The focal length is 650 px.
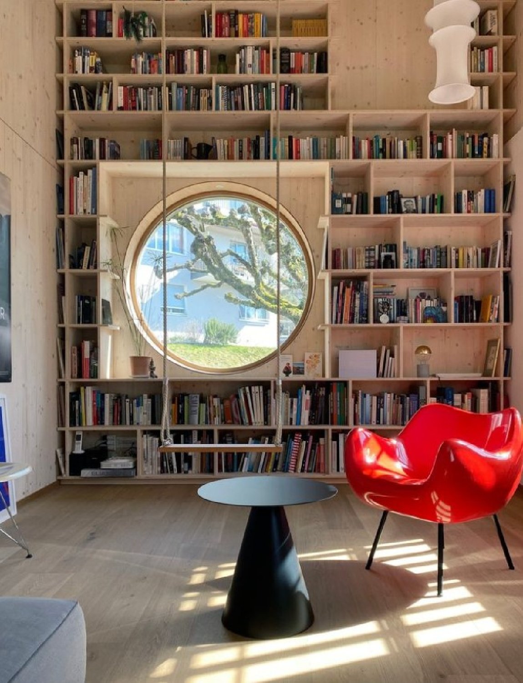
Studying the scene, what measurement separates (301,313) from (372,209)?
3.70 feet

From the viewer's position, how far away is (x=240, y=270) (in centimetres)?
584

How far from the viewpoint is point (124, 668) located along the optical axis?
81.7 inches

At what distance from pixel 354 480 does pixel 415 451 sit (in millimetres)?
613

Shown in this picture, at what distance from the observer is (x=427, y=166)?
5.25 m

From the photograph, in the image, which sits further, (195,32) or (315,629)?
(195,32)

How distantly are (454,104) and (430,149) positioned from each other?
0.47m

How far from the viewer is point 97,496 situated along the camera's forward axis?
4746 millimetres

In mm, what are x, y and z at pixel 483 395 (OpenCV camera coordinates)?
(1766, 432, 5164)

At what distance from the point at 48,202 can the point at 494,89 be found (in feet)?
12.1

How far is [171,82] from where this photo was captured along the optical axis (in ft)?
17.2

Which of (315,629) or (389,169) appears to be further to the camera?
(389,169)

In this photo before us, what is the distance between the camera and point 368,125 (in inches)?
213

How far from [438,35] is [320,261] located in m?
2.43

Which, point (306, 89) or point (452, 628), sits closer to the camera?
point (452, 628)

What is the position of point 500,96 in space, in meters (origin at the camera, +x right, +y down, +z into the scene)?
(1.90, -1.95, 5.16)

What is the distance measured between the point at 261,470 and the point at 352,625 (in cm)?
285

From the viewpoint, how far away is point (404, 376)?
5.38 metres

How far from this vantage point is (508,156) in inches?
206

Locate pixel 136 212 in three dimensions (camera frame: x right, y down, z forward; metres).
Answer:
(-1.09, -1.12, 5.66)

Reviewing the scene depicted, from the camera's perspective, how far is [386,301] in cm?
527
